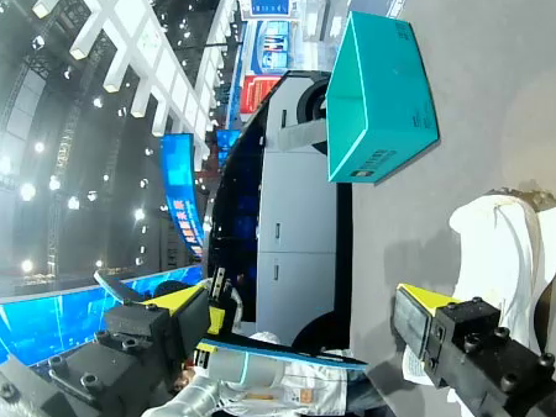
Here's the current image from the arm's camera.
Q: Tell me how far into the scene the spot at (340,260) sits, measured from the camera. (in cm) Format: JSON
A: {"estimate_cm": 268}
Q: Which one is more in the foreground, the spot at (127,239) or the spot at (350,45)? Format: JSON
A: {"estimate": "spot at (350,45)"}
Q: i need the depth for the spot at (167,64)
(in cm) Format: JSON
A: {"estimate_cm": 596}
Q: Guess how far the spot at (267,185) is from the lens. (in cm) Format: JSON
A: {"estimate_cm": 273}
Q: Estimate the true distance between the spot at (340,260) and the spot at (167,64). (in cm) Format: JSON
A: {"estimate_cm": 669}
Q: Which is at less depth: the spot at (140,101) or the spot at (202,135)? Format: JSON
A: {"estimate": "spot at (140,101)"}
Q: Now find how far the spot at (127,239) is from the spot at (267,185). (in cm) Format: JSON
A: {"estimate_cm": 470}
